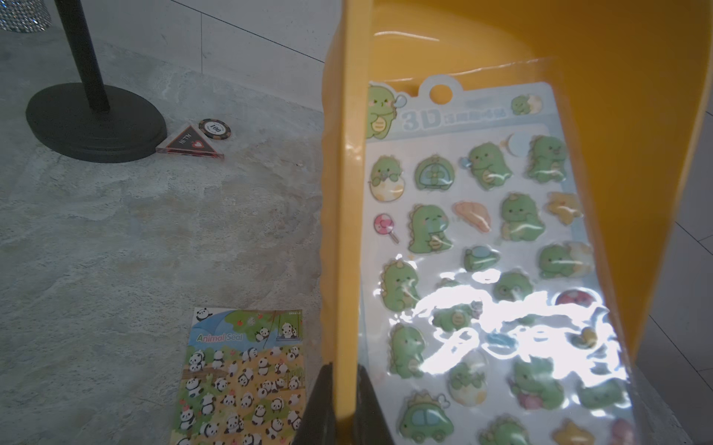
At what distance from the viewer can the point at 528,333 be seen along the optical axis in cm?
12.5

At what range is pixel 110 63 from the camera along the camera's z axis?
0.332 m

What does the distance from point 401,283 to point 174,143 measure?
1.026ft

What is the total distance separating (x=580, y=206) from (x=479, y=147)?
63mm

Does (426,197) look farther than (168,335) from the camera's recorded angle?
No

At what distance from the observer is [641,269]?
0.122m

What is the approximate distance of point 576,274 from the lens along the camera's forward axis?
0.130 metres

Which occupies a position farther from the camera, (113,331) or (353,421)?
(113,331)

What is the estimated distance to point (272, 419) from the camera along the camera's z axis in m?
0.187

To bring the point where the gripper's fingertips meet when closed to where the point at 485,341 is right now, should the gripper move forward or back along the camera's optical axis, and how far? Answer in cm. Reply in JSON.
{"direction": "forward", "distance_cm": 2.7}

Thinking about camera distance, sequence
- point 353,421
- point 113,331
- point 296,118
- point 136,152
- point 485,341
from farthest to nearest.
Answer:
point 296,118 > point 136,152 > point 113,331 > point 485,341 > point 353,421

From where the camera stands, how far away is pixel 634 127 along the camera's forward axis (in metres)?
0.128

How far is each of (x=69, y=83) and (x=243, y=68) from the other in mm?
235

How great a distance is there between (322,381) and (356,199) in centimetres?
4.8

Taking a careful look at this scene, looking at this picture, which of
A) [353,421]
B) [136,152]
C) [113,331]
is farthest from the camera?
[136,152]

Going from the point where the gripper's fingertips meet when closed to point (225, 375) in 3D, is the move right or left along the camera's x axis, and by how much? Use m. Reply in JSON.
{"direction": "left", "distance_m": 0.094}

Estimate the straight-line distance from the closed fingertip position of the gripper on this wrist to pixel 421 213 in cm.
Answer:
7.7

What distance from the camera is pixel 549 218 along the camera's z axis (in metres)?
0.132

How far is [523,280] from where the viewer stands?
0.416 ft

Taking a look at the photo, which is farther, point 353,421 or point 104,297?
point 104,297

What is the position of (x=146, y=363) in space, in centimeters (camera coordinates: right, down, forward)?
(-14.4, 8.9, 17.8)

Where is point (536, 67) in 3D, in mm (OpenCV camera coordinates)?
(111, -91, 148)

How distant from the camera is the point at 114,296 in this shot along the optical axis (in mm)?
193

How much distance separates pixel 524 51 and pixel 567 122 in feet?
0.152

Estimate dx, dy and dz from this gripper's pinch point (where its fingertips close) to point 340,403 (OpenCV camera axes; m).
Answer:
(-0.002, -0.006, -0.027)

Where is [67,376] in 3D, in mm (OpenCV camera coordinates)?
(-181, 88, 159)

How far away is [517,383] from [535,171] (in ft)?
0.336
